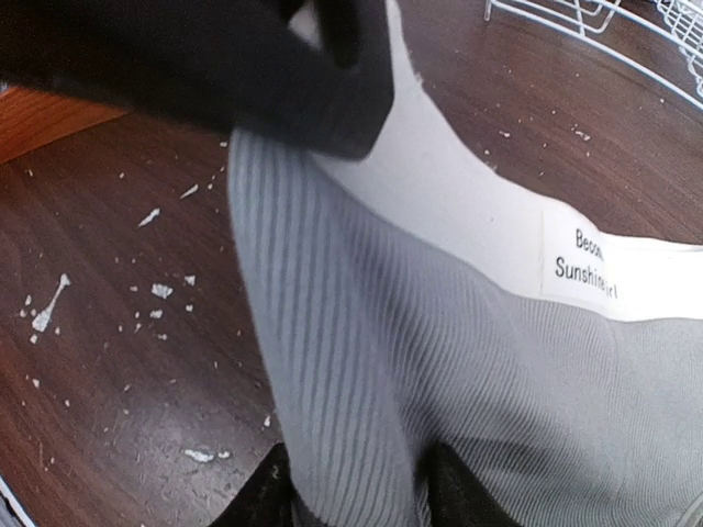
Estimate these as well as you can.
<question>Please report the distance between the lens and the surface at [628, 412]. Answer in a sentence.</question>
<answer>The depth of the surface at [628, 412] is 4.5 inches.</answer>
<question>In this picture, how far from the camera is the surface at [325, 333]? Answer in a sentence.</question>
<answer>The distance from the camera to the surface at [325, 333] is 2.6 inches.</answer>
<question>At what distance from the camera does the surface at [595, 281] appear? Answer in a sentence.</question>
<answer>The image puts the surface at [595, 281] at a depth of 5.3 inches.</answer>
